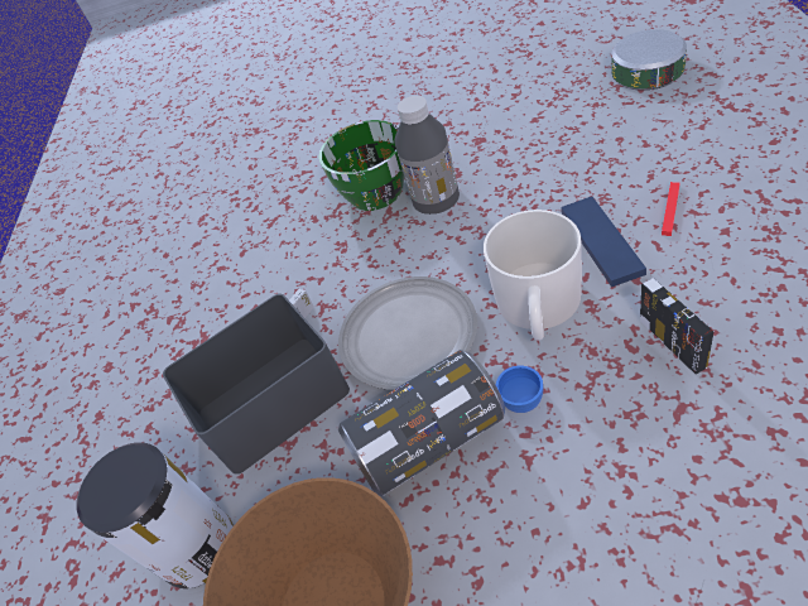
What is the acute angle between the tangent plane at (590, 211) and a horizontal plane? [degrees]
0 deg
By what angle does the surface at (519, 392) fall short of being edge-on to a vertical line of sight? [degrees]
90 deg
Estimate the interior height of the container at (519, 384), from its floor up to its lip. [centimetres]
1.3 cm
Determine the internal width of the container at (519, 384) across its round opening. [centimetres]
3.5 cm
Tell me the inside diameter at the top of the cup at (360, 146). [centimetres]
9.1 cm
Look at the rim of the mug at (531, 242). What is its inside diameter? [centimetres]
7.9 cm
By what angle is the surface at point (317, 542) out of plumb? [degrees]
32 deg
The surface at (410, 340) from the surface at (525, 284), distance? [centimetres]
13.0 cm
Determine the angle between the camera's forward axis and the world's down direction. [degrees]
43 deg
